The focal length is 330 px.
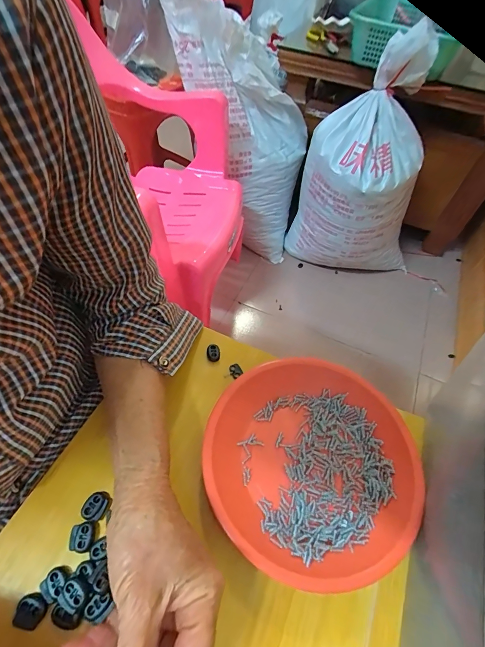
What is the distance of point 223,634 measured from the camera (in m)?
0.253

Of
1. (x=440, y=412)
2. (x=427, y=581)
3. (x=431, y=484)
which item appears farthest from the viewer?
(x=440, y=412)

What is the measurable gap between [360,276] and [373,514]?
0.955 metres

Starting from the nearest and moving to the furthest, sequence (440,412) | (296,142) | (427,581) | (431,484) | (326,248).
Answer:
(427,581) → (431,484) → (440,412) → (296,142) → (326,248)

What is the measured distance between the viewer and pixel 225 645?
24.9 centimetres

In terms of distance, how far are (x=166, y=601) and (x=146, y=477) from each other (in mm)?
72

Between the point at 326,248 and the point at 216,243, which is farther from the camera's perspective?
the point at 326,248

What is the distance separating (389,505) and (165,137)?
1.278 metres

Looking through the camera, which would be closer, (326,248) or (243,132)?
(243,132)

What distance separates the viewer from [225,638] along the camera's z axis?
0.826 ft

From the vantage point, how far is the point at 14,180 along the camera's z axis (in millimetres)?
163

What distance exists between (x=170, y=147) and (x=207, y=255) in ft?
2.221

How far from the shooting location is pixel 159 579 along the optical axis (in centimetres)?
19.8

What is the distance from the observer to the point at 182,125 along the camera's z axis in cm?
104.0

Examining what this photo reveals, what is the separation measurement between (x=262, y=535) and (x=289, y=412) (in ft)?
0.379

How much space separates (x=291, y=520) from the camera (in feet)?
0.940

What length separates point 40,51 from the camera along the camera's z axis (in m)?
0.154

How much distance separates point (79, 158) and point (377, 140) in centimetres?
81.3

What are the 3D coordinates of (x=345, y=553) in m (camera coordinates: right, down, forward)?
(0.083, 0.187, 0.268)

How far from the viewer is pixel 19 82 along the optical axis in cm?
14.6

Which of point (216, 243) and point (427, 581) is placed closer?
point (427, 581)

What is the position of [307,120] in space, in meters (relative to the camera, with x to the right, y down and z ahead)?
(0.193, -0.604, 0.981)

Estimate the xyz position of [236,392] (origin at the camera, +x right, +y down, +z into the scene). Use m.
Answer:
(-0.006, 0.071, 0.344)
